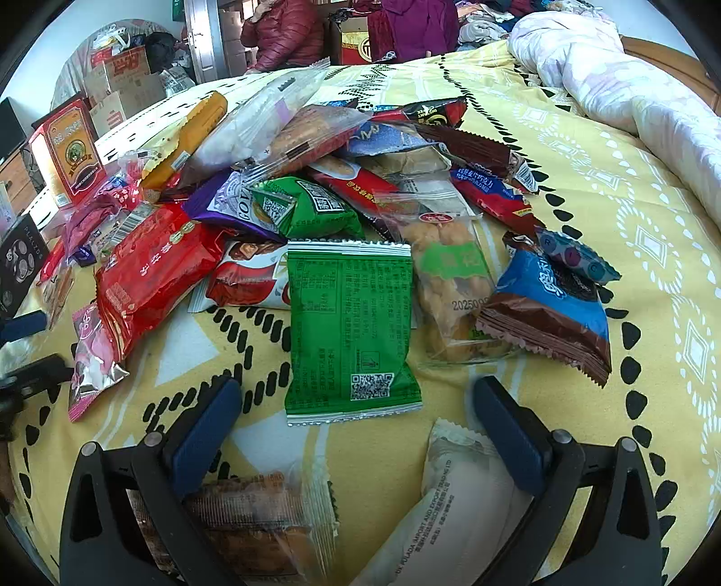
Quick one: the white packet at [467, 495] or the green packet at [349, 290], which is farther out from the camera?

The green packet

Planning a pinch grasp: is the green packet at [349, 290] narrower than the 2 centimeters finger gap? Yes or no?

No

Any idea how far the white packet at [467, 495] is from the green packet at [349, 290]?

0.082 meters

